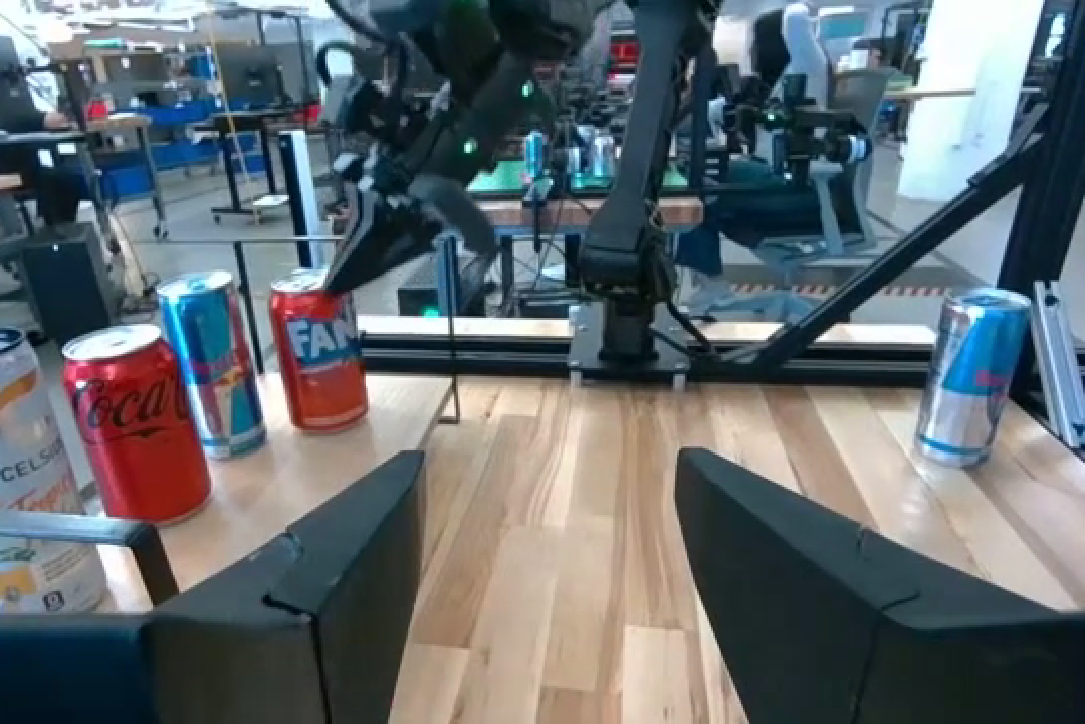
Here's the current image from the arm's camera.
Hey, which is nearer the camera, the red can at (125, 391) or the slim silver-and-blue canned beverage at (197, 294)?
the red can
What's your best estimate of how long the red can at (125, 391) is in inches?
5.0 inches
